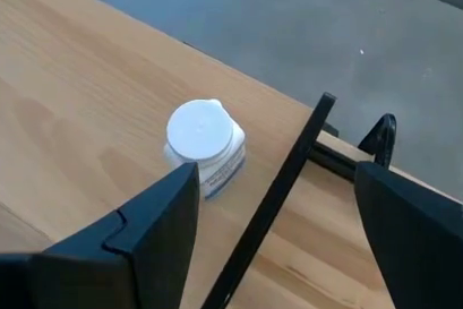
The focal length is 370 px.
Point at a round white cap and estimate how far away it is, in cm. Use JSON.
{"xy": [199, 129], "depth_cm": 22.0}
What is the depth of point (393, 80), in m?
1.495
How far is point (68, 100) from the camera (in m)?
0.317
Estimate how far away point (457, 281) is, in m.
0.063
